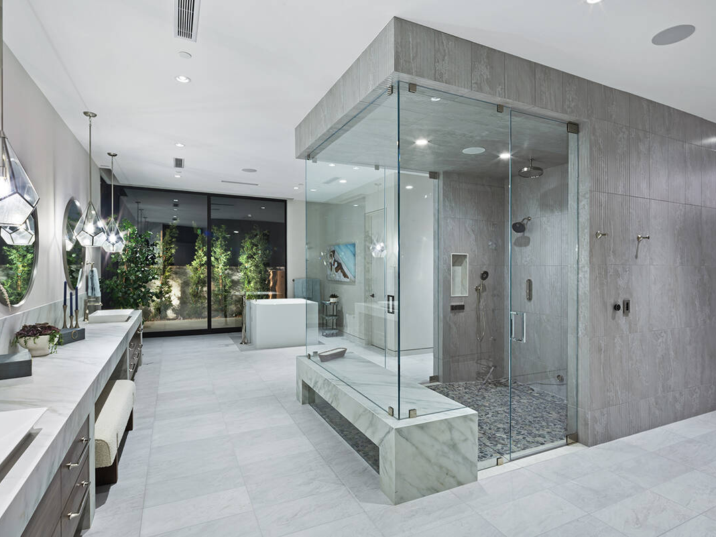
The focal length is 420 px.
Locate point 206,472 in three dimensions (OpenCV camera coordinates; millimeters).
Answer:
(-990, 1337, 2799)

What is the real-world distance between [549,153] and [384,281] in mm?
1614

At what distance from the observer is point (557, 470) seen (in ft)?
9.07

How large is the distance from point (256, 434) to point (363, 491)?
1.24m

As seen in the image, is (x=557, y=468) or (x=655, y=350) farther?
(x=655, y=350)

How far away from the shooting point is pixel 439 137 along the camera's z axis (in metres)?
2.90

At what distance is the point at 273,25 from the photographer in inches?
97.9

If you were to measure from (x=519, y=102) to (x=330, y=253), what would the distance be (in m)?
1.84

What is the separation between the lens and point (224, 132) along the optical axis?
4.51m

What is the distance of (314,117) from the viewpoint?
12.3ft

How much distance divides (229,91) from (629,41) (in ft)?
9.36

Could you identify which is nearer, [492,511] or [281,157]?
[492,511]

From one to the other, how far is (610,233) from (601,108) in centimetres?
96

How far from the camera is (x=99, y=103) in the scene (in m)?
3.71

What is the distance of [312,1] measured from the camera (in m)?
2.22

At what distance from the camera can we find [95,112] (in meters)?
3.93

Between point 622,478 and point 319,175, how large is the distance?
319 centimetres

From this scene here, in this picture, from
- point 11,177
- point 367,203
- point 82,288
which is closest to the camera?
point 11,177

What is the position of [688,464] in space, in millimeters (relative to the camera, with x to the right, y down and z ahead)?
(2245, 1330, 2819)

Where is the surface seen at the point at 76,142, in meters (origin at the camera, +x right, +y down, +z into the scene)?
(-3.06, -1.37, 4.67)

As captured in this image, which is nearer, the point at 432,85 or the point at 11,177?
the point at 11,177

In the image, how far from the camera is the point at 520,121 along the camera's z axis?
2994 mm

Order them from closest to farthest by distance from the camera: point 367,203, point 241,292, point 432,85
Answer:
point 432,85 < point 367,203 < point 241,292
